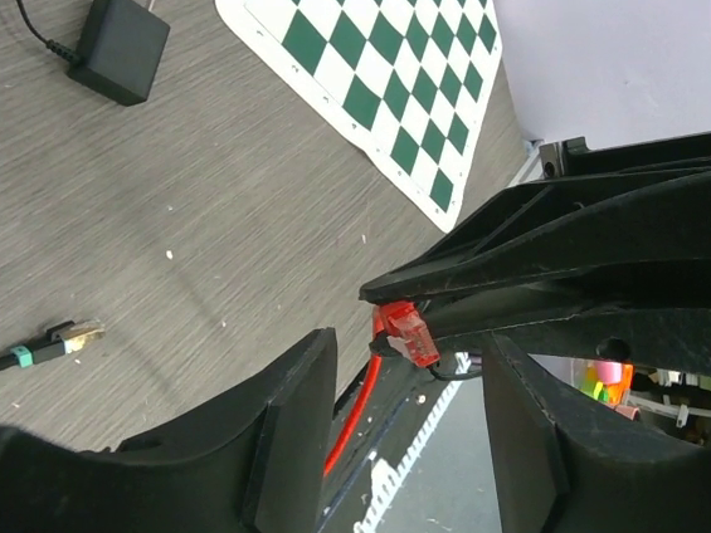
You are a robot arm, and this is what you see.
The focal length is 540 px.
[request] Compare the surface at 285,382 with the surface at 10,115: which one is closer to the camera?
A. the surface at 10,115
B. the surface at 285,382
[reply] B. the surface at 285,382
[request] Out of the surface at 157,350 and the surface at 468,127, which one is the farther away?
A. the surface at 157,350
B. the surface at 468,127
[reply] B. the surface at 468,127
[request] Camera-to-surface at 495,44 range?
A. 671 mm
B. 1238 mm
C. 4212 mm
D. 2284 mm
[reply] A. 671 mm
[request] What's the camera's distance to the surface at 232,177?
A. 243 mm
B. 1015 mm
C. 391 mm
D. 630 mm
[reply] C. 391 mm
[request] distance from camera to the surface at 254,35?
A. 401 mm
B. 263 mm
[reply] A. 401 mm
